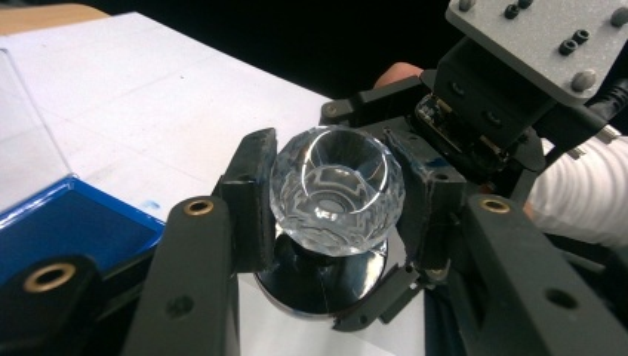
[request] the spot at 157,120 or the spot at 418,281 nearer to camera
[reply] the spot at 418,281
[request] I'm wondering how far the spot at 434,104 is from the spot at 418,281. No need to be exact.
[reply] 0.08 metres
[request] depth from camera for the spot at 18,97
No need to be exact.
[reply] 0.29 metres
